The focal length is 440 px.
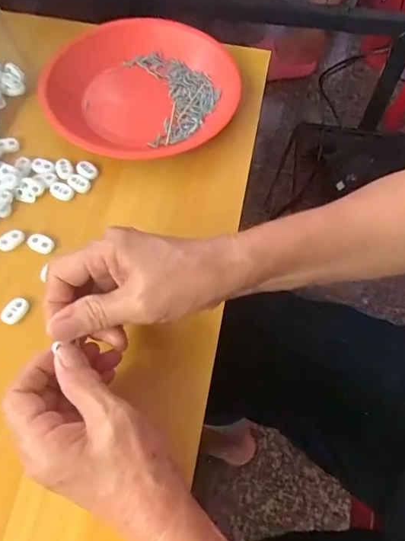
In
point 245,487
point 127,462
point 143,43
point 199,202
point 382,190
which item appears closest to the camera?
point 127,462

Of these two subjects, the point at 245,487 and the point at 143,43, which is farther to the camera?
the point at 245,487

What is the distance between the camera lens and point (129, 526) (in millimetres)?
247

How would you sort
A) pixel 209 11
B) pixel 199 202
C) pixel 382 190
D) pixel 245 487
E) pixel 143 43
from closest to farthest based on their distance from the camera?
pixel 382 190, pixel 199 202, pixel 143 43, pixel 245 487, pixel 209 11

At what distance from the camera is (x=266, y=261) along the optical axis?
0.954 ft

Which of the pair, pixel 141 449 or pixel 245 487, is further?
pixel 245 487

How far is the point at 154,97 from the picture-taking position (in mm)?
470

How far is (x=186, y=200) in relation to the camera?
0.415 meters

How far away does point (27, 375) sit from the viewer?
0.897ft

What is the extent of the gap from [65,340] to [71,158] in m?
0.217

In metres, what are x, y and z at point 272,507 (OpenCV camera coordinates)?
(0.122, 0.411, 0.764)

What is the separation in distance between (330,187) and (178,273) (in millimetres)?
427

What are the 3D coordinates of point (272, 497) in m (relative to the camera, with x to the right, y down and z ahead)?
(0.123, 0.398, 0.771)

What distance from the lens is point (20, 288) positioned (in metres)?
0.366

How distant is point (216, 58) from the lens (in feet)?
1.547

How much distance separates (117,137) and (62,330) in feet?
0.763

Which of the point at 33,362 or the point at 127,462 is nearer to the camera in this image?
the point at 127,462

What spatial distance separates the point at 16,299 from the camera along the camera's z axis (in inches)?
14.02

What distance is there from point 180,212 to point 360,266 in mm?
171

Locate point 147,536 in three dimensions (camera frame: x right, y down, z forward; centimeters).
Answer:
(-3.0, 14.6, 24.4)

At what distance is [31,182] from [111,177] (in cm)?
7.1

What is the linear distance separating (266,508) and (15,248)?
2.086 feet

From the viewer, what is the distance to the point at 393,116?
4.097 ft
